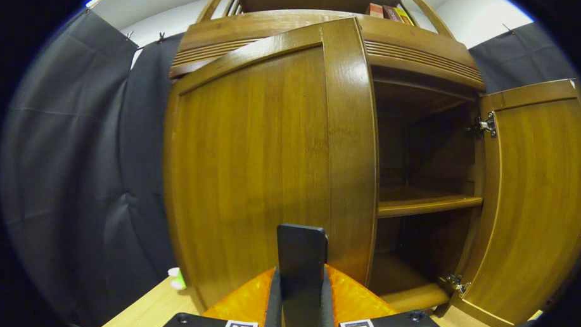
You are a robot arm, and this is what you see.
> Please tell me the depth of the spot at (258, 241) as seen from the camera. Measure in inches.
6.9 in
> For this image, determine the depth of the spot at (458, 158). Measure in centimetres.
34.6 cm
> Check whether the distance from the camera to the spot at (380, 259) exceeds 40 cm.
Yes
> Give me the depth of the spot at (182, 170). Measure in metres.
0.238 m
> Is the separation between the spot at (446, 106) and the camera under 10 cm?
No
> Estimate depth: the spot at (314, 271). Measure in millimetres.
106 mm
